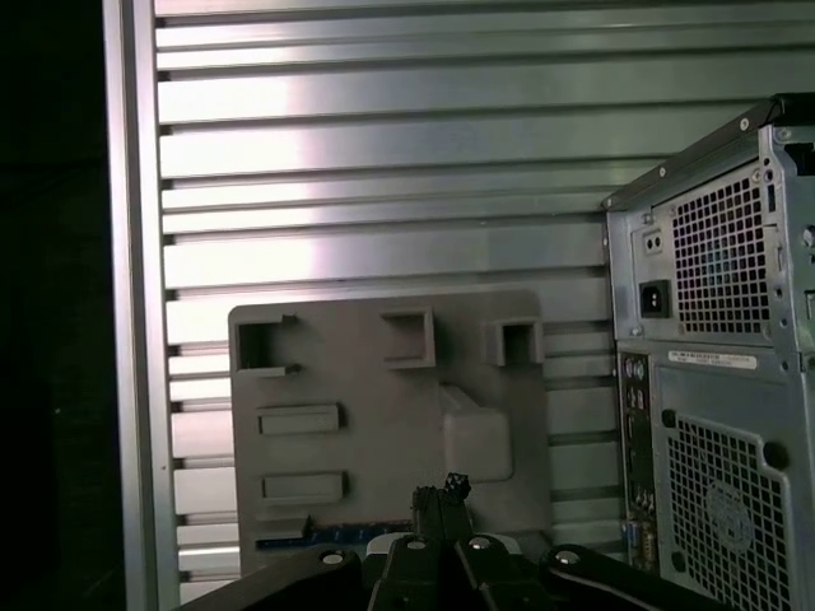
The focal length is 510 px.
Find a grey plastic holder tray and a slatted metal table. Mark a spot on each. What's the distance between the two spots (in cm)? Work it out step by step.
Grey plastic holder tray: at (382, 420), depth ≈ 35.0 cm
Slatted metal table: at (382, 192), depth ≈ 36.2 cm
Gap in the image plane ≈ 16.1 cm
Depth gap = 36.2 - 35.0 = 1.2 cm
Straight-line distance = √(gap in the image plane² + depth gap²) = √(16.1² + 1.2²) = 16.1 cm
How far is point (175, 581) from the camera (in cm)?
35.0
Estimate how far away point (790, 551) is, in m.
0.203
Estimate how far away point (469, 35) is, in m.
0.367
